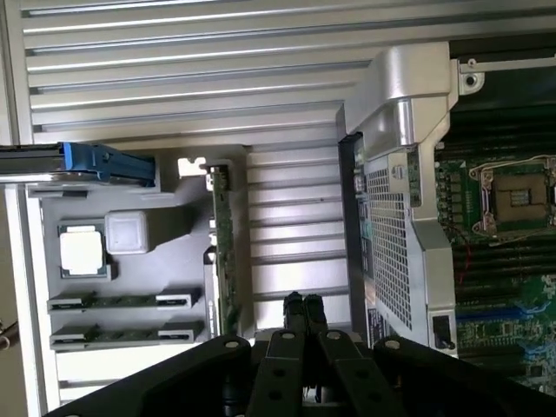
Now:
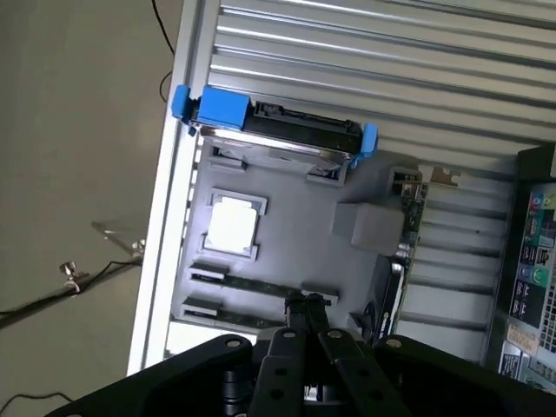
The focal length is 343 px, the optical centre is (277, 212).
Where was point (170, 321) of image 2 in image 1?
[55, 352]
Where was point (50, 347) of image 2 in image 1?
hidden
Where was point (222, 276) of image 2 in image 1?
[81, 301]
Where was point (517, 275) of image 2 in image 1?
[361, 233]
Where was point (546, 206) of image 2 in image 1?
[360, 162]
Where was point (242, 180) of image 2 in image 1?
[84, 206]
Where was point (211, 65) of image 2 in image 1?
[32, 106]
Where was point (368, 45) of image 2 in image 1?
[172, 51]
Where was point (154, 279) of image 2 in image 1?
[31, 317]
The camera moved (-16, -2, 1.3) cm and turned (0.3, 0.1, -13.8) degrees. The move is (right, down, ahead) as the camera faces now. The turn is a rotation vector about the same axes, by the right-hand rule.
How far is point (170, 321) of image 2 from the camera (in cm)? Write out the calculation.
Same point in image 1: (55, 352)
Lens distortion: small
Corrected for the turn = (55, 352) rotated by (-0.3, -0.1, 13.8) degrees = (26, 297)
Shift in x = 26 − 170 = -144 px
Pixels from centre = 26 − 277 = -251 px
Depth = (focal length × move right − pixels from centre × move ahead) ÷ shift = (343 × (-16) − (-251) × 1.3) ÷ (-144) = (-5488 − (-326.3)) ÷ (-144) = -5161.7 ÷ (-144) = 35.8 cm
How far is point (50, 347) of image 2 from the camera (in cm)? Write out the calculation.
Same point in image 1: hidden, so can't triangulate
Estimated depth ≈ 118.0 cm
